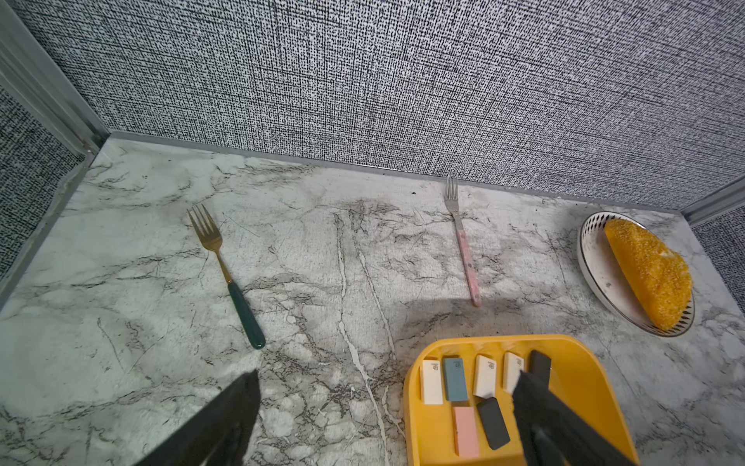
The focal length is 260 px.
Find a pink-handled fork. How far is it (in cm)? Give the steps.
Position in the image: (451, 186)
Endpoints: (447, 177), (474, 306)
Span in the image = sqrt((474 - 447)**2 + (306 - 177)**2) = 132 px
True span ~ 21.4 cm
Distance = focal length * true span / span in the image = 260 * 21.4 / 132 = 42.2 cm
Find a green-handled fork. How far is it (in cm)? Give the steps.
Position in the image: (208, 232)
Endpoints: (195, 206), (264, 346)
Span in the image = sqrt((264 - 195)**2 + (346 - 206)**2) = 156 px
True span ~ 20.2 cm
Distance = focal length * true span / span in the image = 260 * 20.2 / 156 = 33.7 cm
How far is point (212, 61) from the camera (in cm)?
33.6
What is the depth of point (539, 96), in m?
0.383
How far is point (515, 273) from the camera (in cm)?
41.1
